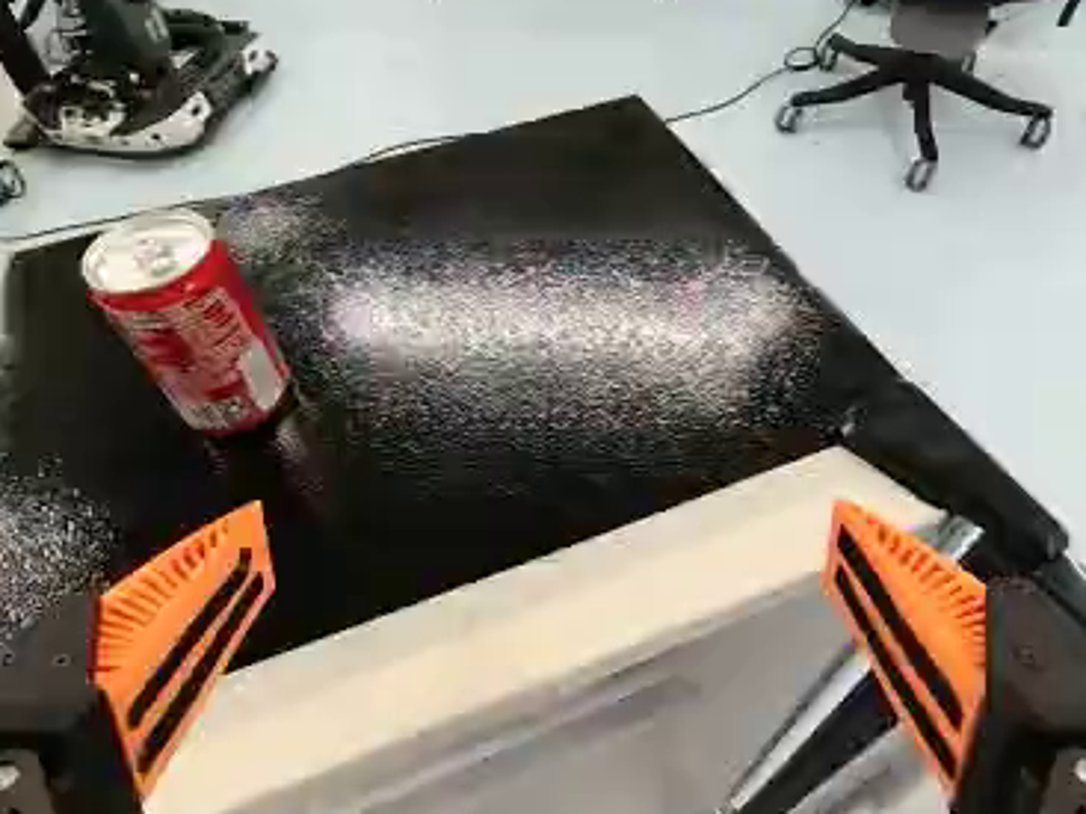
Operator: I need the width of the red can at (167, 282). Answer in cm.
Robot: 6 cm.
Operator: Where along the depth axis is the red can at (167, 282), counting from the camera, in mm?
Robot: 298 mm.
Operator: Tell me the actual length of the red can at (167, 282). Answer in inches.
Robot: 5 in.
